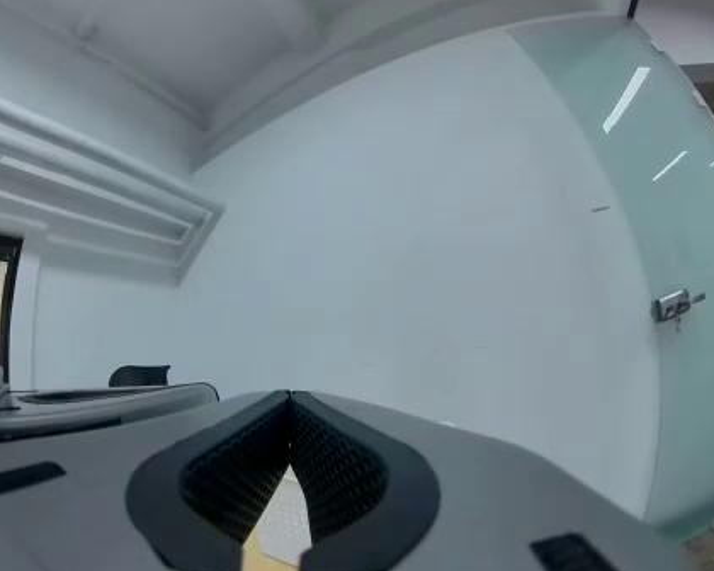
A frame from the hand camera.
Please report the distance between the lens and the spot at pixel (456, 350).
977 mm
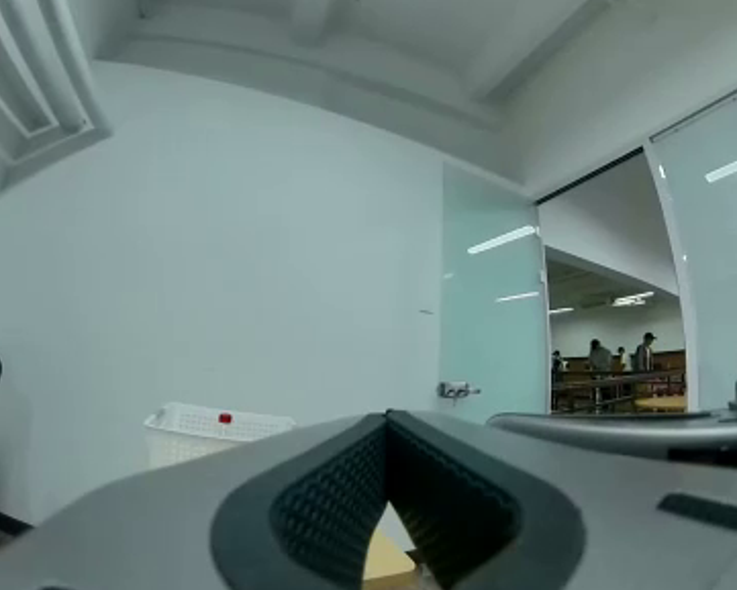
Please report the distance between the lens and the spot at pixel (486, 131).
2389 mm
